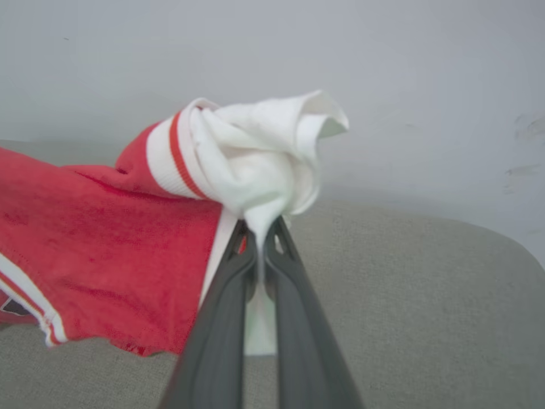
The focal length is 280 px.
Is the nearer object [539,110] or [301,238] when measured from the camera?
[301,238]

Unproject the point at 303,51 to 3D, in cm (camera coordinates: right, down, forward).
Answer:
(4.8, -24.0, 43.1)

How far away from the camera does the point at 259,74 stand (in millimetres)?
469

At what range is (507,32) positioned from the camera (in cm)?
36.4

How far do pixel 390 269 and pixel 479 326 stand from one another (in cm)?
10.9

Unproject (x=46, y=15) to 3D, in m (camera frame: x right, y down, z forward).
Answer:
(-0.414, -0.348, 0.461)

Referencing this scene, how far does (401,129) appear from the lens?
0.491 meters

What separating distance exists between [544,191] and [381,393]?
1.682 ft

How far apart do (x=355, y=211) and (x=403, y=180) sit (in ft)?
0.661

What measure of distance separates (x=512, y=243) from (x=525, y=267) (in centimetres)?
4.5

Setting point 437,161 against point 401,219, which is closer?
point 401,219

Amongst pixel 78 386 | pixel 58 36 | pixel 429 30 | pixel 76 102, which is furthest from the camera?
pixel 76 102

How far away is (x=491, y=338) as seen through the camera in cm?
30.7

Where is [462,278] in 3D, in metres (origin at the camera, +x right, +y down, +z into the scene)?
(0.240, 0.093, 0.358)

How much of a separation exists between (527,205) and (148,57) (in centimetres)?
77.1

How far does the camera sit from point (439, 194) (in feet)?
1.869

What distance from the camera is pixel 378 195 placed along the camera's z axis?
0.603 m

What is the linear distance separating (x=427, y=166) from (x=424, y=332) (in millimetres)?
333

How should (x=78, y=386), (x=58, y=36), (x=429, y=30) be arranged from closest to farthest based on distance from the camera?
(x=78, y=386) < (x=429, y=30) < (x=58, y=36)

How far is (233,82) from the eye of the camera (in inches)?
19.19

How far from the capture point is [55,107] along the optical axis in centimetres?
61.1

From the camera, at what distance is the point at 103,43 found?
480 mm

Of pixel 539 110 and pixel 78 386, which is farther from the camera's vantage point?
pixel 539 110
